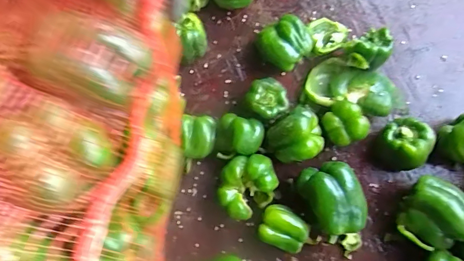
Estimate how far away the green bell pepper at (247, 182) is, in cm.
61.3
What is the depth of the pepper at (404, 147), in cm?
62.1
